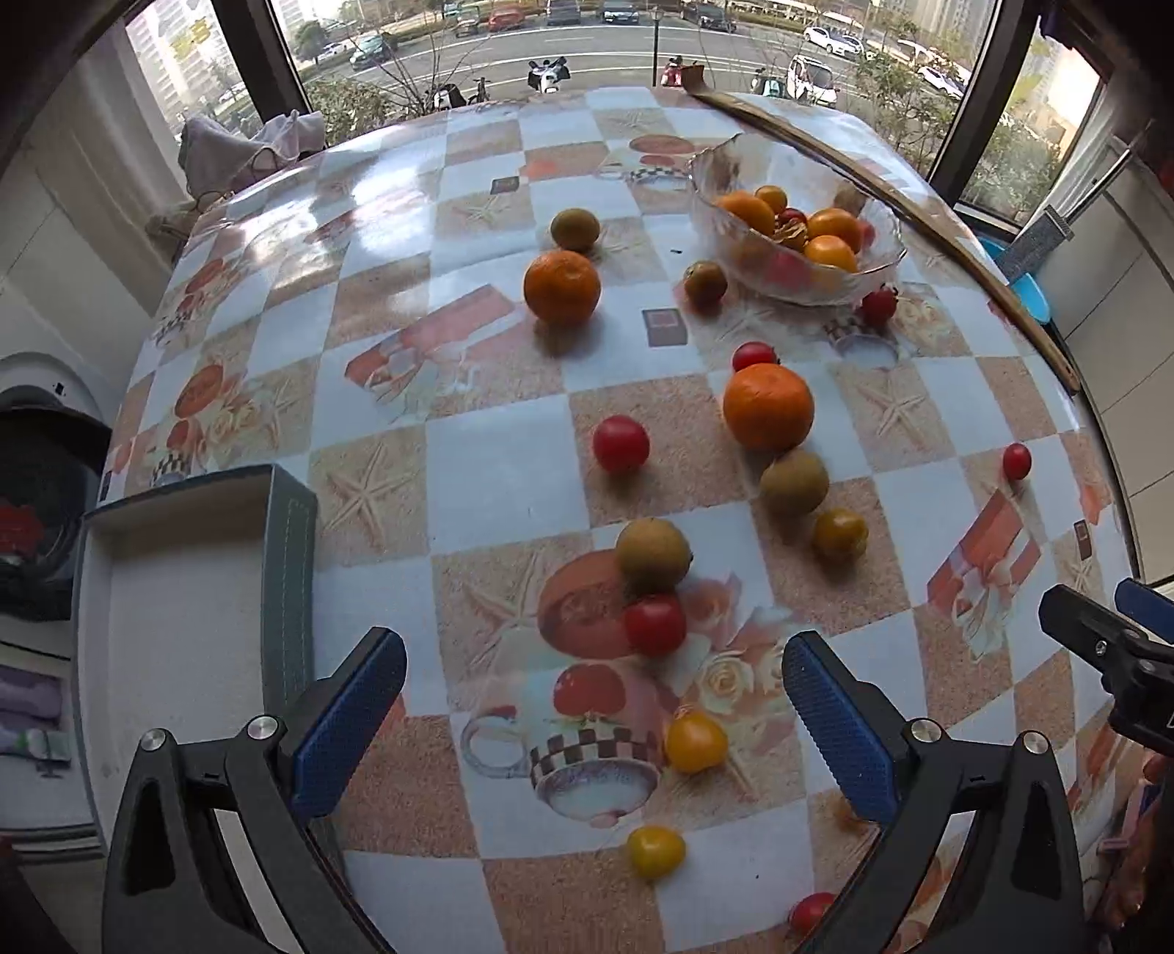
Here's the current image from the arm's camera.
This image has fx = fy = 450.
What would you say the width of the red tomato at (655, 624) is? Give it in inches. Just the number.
0.8

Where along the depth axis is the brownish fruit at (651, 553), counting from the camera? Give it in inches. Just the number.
6.0

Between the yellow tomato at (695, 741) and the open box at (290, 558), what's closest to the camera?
yellow tomato

